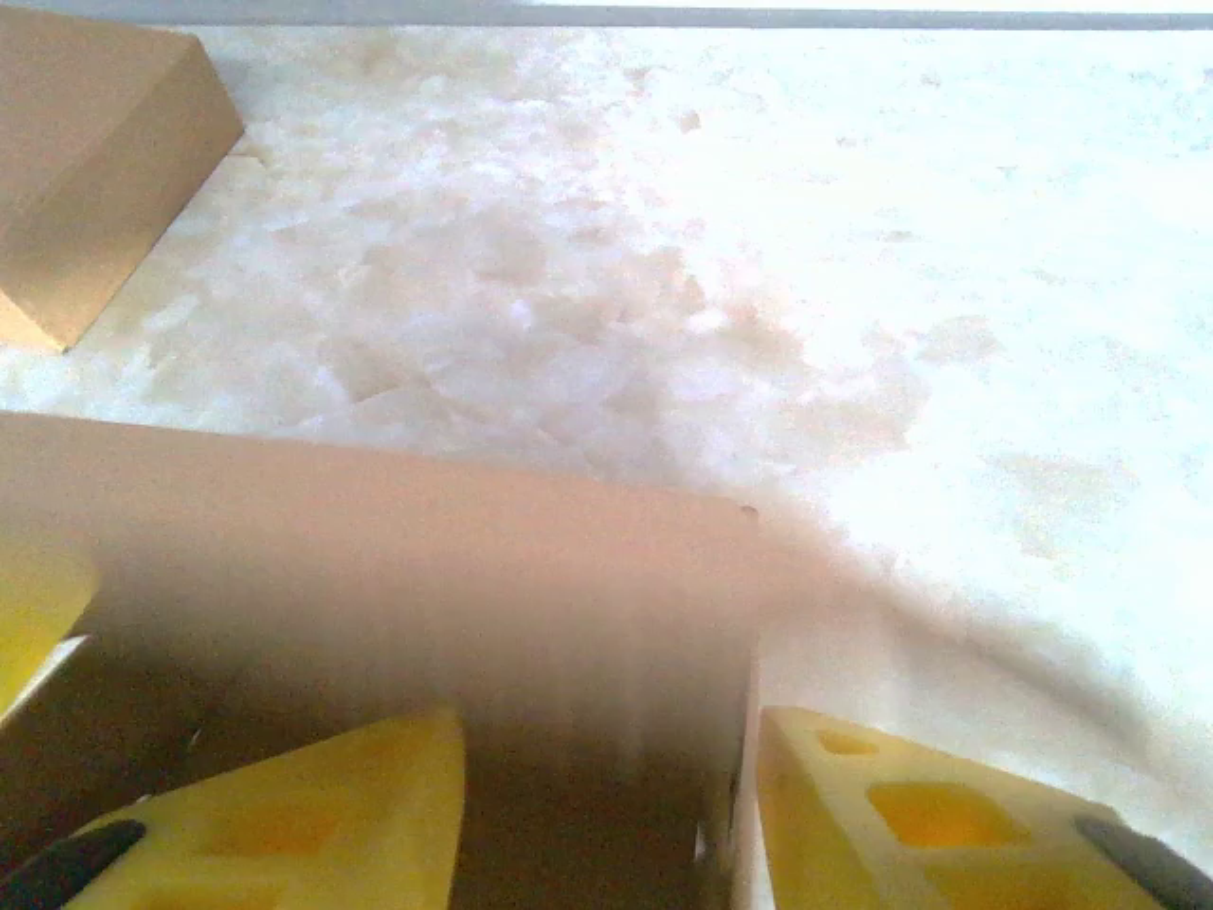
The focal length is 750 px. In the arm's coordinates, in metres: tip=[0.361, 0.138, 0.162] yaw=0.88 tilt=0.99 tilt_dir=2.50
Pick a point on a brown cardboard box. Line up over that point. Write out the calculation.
Brown cardboard box: pixel (120, 118)
Spot straight below the gripper: (643, 838)
Error right in the picture ~ -0.220 m
Error up in the picture ~ 0.277 m
Picture right, in the arm's axes = (cos(yaw), sin(yaw)) = (cos(0.88), sin(0.88)) = (0.637, 0.771)
Picture up, in the arm's axes = (-sin(yaw), cos(yaw)) = (-0.771, 0.637)
Move = error right * picture right + error up * picture up = -0.220 * (0.637, 0.771) + 0.277 * (-0.771, 0.637) = (-0.354, 0.007) m
Goal = tip + move = (0.361, 0.138) + (-0.354, 0.007) = (0.007, 0.145) m
Length of the move = sqrt((-0.354)**2 + 0.007**2) = 0.354 m
Lined up before the move (within 0.02 m)? 0.354 >= 0.02, so no
